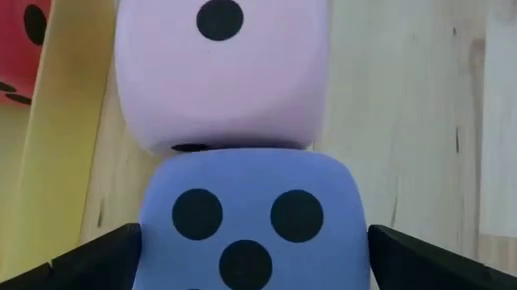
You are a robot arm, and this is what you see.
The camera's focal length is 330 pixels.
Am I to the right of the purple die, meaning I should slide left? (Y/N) Y
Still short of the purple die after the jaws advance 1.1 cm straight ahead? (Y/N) Y
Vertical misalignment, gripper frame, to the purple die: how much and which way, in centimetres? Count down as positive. -4.7
